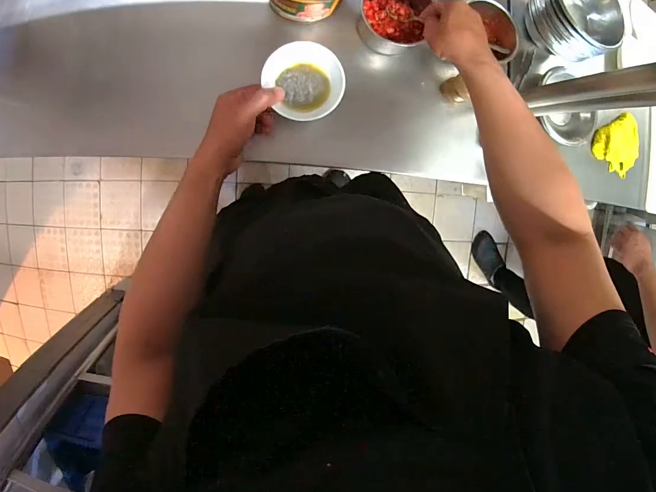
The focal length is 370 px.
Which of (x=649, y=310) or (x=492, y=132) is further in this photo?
(x=649, y=310)

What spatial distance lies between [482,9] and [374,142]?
1.064 feet

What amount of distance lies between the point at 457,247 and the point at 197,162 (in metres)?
1.357

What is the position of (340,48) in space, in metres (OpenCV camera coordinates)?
(0.018, -0.341, 0.564)

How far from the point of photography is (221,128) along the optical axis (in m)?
0.406

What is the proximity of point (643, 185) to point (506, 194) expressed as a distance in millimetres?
699

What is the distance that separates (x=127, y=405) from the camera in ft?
0.859

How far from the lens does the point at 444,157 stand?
2.076ft

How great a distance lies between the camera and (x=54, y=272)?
1349 millimetres

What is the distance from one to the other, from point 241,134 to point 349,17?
0.963ft

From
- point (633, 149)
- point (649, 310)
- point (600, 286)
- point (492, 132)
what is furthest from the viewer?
point (633, 149)

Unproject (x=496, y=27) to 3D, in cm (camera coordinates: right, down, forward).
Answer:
(29.3, -38.4, 50.6)

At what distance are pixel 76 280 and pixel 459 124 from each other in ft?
5.373

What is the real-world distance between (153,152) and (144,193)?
0.166 meters

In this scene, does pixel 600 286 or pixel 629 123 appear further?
pixel 629 123

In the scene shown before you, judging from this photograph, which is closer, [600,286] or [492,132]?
[600,286]

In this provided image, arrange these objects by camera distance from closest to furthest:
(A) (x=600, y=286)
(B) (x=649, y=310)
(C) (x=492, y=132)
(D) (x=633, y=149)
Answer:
(A) (x=600, y=286) < (C) (x=492, y=132) < (B) (x=649, y=310) < (D) (x=633, y=149)

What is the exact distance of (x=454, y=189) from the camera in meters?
1.477

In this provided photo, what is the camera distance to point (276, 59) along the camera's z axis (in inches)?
16.56

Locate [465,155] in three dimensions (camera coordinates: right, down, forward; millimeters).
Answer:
(251, -166, 618)

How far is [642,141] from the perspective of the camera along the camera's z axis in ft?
2.111

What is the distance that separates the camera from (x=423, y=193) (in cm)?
148.3

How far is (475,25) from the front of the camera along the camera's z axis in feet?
1.201
